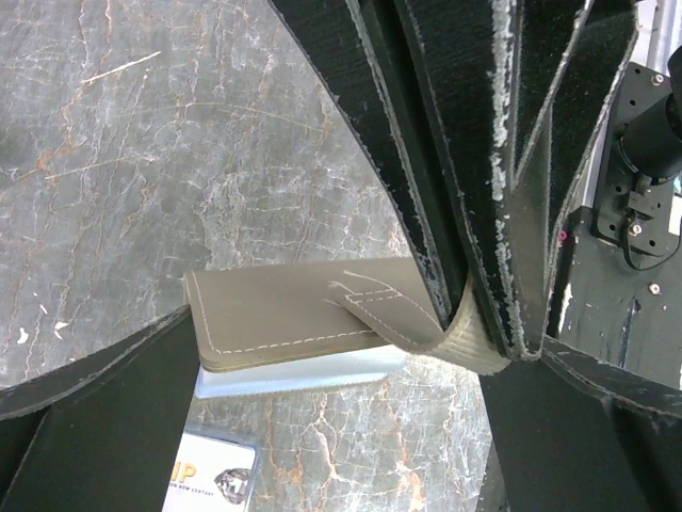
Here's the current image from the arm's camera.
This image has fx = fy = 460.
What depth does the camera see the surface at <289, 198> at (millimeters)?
381 mm
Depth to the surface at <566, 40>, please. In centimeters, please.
8.3 cm
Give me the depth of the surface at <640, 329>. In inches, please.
15.4 in
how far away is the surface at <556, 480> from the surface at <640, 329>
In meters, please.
0.368 m
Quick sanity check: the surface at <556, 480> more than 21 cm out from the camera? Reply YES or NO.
NO
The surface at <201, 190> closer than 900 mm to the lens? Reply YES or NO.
YES
